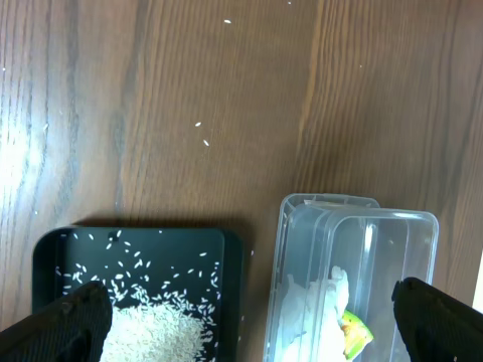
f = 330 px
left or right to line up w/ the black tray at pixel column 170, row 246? Looks like left.
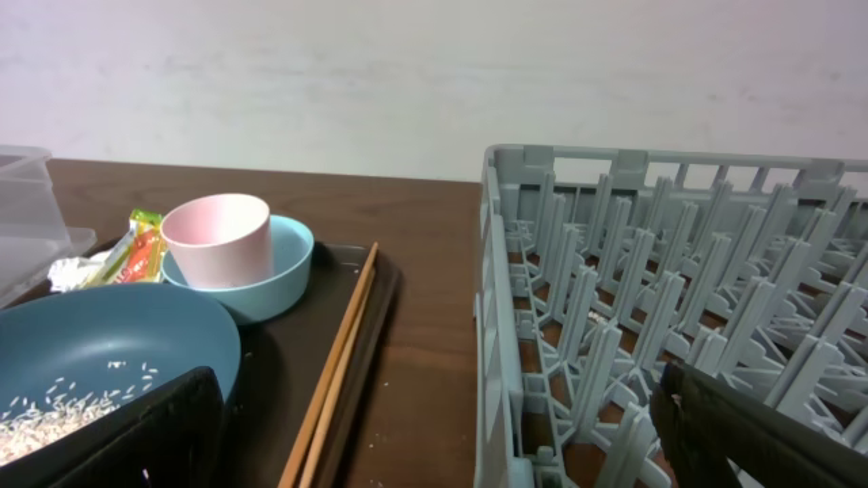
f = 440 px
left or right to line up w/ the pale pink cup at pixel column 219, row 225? Looks like left.
